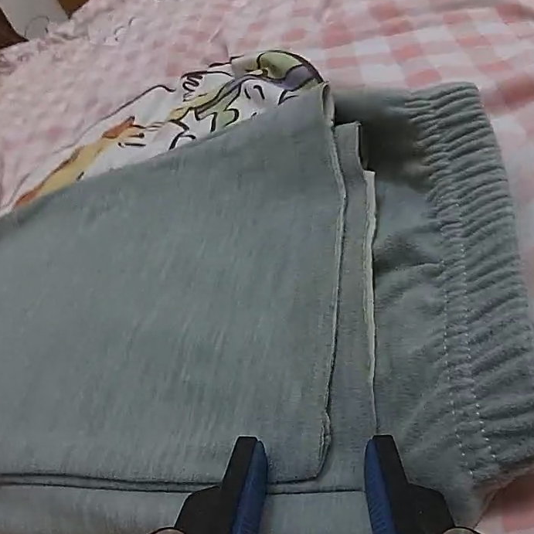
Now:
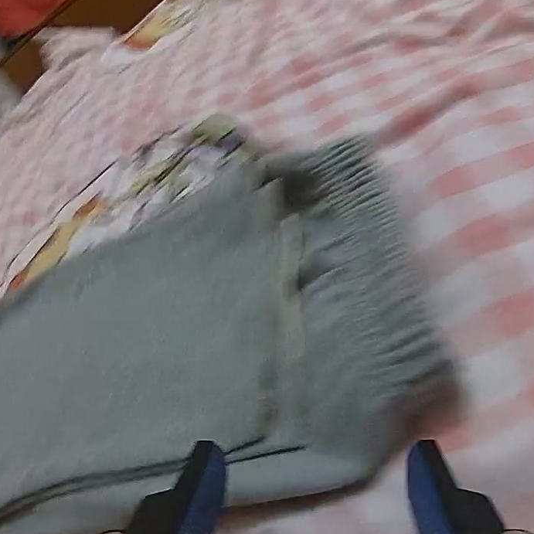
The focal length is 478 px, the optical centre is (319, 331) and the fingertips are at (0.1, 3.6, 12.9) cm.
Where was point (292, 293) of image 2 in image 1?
[363, 274]
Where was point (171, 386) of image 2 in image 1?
[192, 371]
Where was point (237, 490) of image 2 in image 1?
[275, 531]
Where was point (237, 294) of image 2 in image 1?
[289, 262]
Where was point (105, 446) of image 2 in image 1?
[99, 434]
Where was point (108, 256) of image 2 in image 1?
[131, 181]
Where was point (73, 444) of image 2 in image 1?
[60, 420]
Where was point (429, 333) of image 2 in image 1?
out of view
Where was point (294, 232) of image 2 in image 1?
[369, 195]
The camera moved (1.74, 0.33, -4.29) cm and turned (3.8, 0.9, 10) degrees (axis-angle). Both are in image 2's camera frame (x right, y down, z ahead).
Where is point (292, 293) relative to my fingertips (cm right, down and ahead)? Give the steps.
Match in image 1: (363, 274)
Lens distortion: small
Corrected for the turn = (363, 274) rotated by (-3.8, -0.9, -10) degrees = (347, 300)
Parallax in x = 347 − 292 = 55 px
Pixels from centre = 347 − 319 = 28 px
Depth = (focal length × move right − pixels from centre × move ahead) ÷ parallax = (478 × 1.74 − 28 × (-4.29)) ÷ 55 = (831.72 − (-120.12)) ÷ 55 = 951.84 ÷ 55 = 17.3 cm
Right of the camera = (x − centre x) × depth ÷ focal length = (292 − 319) × 17.3 ÷ 478 = -1.0 cm
Down from the camera = (y − centre y) × depth ÷ focal length = (293 − 331) × 17.3 ÷ 478 = -1.4 cm
From the fingertips = (right, down, depth) − fingertips = (-1.0, -1.4, 17.3) − (0.1, 3.6, 12.9) = (-1.1, -5.0, 4.4) cm
Between the fingers? no
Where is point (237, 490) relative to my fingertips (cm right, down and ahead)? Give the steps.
Match in image 1: (275, 531)
Lens distortion: large, but it mostly cancels out here
Corrected for the turn = (275, 531) rotated by (-3.8, -0.9, -10) degrees = (305, 575)
Parallax in y = 575 − 490 = 85 px
Pixels from centre = 575 − 331 = 244 px
Depth = (focal length × move down − pixels from centre × move ahead) ÷ parallax = (478 × 0.33 − 244 × (-4.29)) ÷ 85 = (157.74 − (-1046.76)) ÷ 85 = 1204.5 ÷ 85 = 14.2 cm
Right of the camera ≈ -2.6 cm
Down from the camera ≈ 5.0 cm
From the fingertips = (right, down, depth) − fingertips = (-2.6, 5.0, 14.2) − (0.1, 3.6, 12.9) = (-2.7, 1.4, 1.3) cm
Between the fingers? maybe
